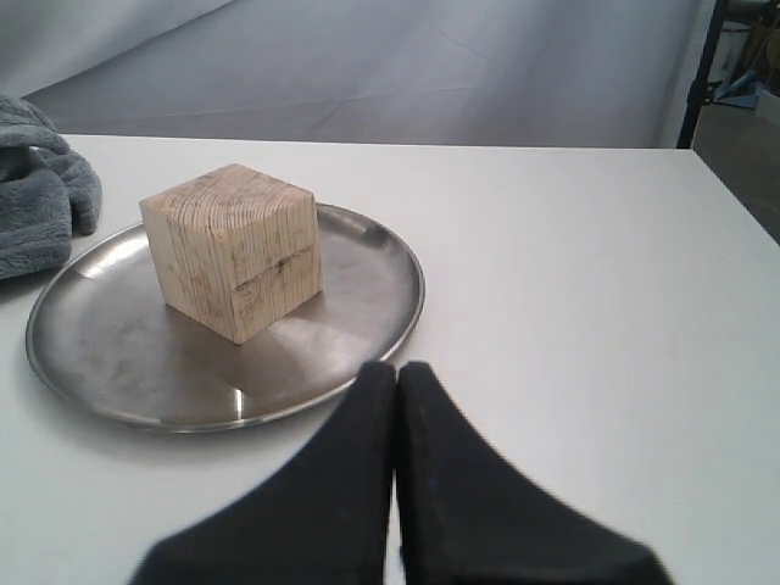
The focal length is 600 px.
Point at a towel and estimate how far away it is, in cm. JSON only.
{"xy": [50, 188], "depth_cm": 47.9}
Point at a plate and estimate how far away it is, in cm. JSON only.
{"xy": [120, 354], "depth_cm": 38.2}
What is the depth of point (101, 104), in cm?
114.7
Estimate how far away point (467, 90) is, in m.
1.12
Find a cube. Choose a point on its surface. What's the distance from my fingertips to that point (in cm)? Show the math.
Where the fingertips would meet: pixel (397, 437), depth ≈ 12.0 cm
Cube: pixel (234, 237), depth ≈ 35.7 cm
Forward = object depth - fingertip depth = 35.7 - 12.0 = 23.7 cm
Right of the fingertips ≈ -9.3 cm
Down from the fingertips ≈ -5.2 cm
Distance = sqrt(forward^2 + right^2 + down^2) = sqrt(23.7^2 + (-9.3)^2 + (-5.2)^2) = 26.0 cm
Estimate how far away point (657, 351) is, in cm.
39.5
